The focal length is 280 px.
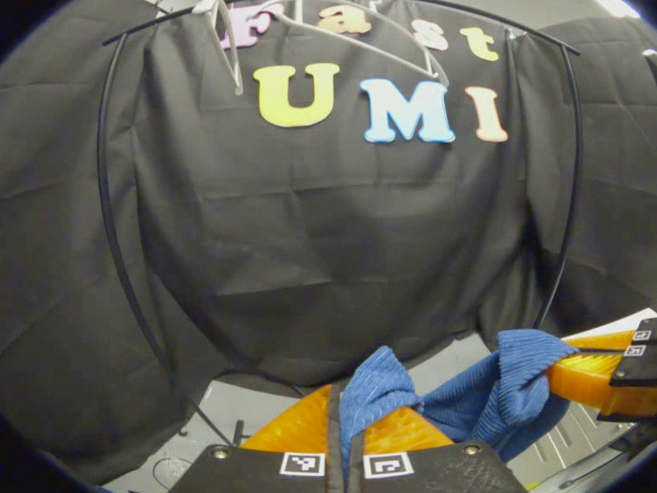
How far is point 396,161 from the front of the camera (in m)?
0.778

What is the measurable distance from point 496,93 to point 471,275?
0.821 m

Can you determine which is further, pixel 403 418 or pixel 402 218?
pixel 402 218

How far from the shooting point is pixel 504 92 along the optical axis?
29.95 inches

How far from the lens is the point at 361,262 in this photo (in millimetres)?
846

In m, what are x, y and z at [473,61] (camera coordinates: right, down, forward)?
(0.541, -0.807, 0.720)

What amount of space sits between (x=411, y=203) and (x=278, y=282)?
1.621 ft

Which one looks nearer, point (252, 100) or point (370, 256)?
point (252, 100)

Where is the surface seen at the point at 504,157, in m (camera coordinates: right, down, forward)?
(0.650, -0.377, 0.831)

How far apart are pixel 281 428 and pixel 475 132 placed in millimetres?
1030

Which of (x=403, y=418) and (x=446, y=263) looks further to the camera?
(x=446, y=263)

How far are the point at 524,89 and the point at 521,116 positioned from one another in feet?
0.529

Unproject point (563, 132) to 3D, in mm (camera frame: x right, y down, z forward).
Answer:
(1063, -594, 813)

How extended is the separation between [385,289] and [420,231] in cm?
24.2

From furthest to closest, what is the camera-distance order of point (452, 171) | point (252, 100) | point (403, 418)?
point (452, 171) → point (252, 100) → point (403, 418)

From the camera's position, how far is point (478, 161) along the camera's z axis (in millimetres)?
816

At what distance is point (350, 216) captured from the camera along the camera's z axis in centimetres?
80.4

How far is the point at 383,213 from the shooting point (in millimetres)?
813

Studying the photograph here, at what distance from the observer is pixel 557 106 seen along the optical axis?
0.781 meters

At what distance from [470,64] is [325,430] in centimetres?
119.7

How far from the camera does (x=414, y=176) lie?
800mm

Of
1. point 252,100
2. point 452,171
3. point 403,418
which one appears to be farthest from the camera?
point 452,171

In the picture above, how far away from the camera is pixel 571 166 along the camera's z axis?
854mm
